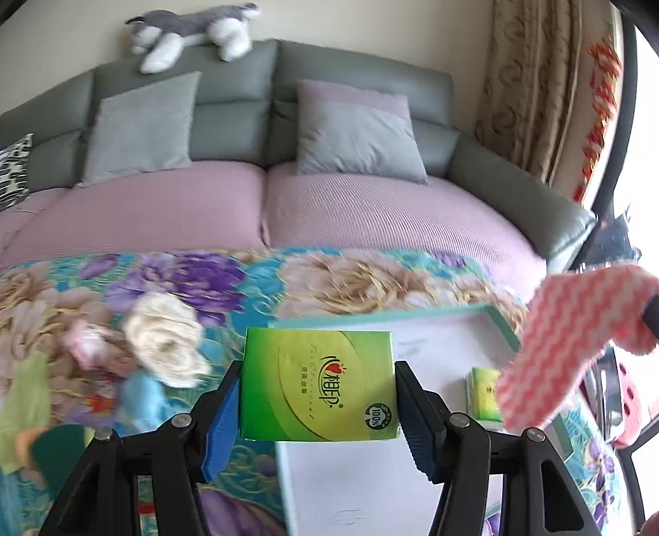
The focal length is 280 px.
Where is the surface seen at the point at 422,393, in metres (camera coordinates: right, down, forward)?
(0.034, 0.044, 0.089)

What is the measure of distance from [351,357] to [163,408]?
0.604 ft

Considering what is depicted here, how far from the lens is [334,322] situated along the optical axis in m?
0.288

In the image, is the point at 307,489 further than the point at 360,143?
No

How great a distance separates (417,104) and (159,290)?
3.713ft

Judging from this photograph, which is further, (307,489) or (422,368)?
(422,368)

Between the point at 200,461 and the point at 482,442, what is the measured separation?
81 millimetres

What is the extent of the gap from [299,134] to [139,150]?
49.1 centimetres

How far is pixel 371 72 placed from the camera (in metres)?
0.897

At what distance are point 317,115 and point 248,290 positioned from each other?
0.640 metres

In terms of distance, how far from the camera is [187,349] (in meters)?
0.219

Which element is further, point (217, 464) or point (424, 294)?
point (424, 294)

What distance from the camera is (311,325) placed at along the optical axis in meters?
0.282

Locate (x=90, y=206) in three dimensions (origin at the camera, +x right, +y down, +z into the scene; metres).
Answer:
(-0.586, -0.173, 0.489)

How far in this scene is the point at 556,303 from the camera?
12.8 cm

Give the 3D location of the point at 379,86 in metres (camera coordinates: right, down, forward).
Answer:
(0.200, -0.715, 0.912)

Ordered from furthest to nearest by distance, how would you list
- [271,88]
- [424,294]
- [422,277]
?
[271,88], [422,277], [424,294]

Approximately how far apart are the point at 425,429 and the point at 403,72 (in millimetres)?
1262

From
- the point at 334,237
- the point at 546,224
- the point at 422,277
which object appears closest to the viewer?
the point at 422,277

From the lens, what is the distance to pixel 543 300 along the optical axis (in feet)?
0.455

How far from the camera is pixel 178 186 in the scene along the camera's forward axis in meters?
0.595

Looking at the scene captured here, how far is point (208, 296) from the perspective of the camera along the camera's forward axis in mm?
325

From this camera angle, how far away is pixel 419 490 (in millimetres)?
171
